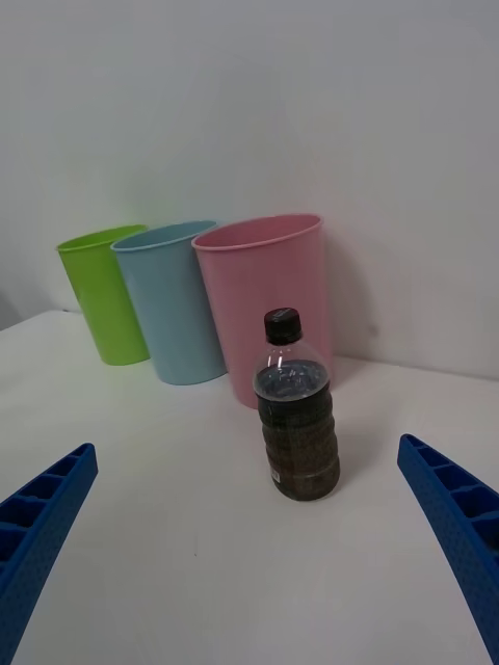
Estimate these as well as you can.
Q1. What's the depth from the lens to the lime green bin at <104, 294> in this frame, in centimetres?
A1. It's roughly 68.4 centimetres from the lens.

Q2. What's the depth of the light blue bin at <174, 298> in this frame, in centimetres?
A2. It's roughly 57.9 centimetres from the lens.

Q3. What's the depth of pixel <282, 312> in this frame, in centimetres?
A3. It's roughly 35.1 centimetres from the lens.

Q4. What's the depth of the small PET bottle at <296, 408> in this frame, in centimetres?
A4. It's roughly 34.9 centimetres from the lens.

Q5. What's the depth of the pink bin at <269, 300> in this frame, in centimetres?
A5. It's roughly 46.6 centimetres from the lens.

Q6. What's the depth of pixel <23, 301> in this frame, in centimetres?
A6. It's roughly 124.4 centimetres from the lens.

